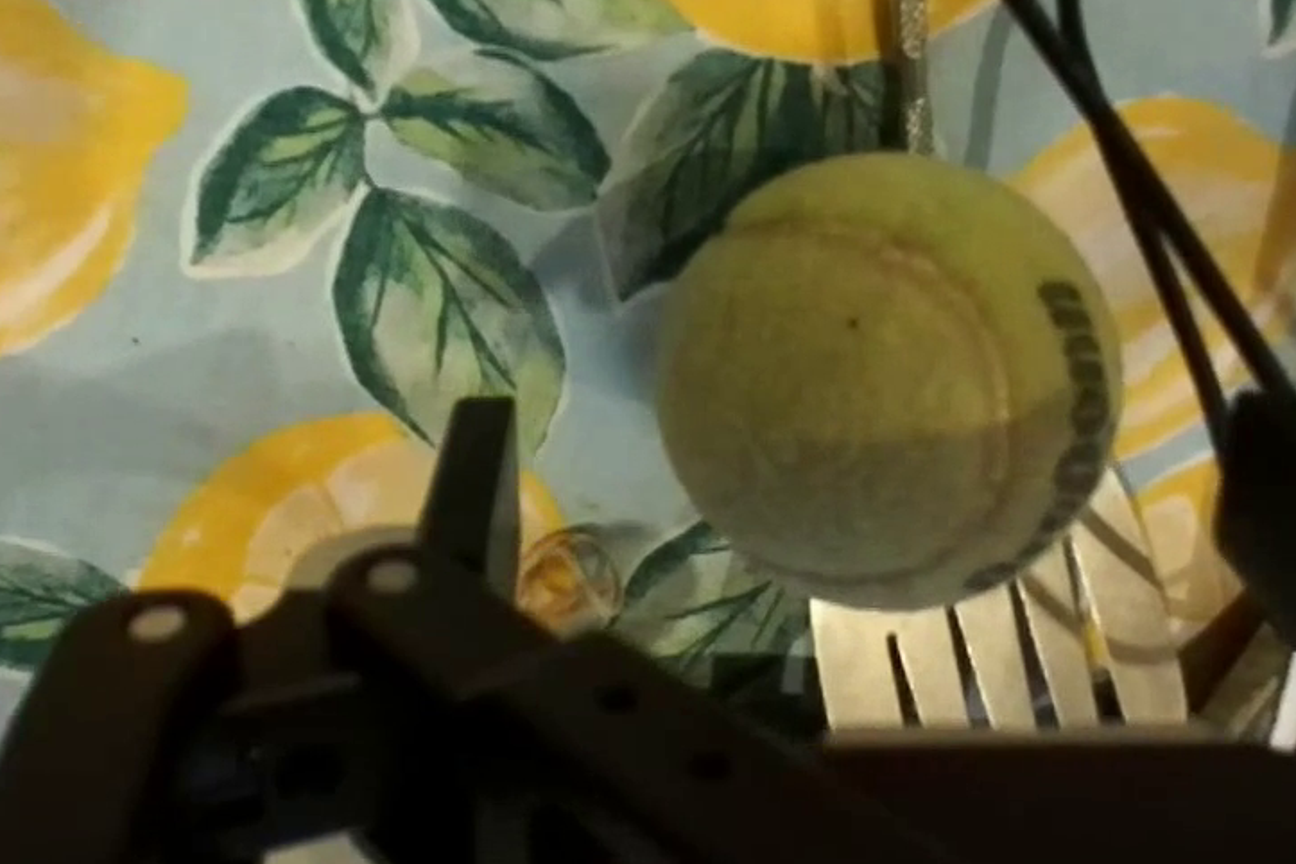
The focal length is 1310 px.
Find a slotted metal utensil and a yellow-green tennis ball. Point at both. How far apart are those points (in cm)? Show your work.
Slotted metal utensil: pixel (999, 648), depth ≈ 23.4 cm
Yellow-green tennis ball: pixel (891, 379), depth ≈ 16.2 cm
Difference across the image ≈ 6.3 cm
Depth difference = 23.4 - 16.2 = 7.2 cm
Straight-line distance = √(difference across the image² + depth difference²) = √(6.3² + 7.2²) = 9.6 cm
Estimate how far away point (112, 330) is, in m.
0.201
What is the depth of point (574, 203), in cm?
20.9
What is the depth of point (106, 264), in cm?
19.8
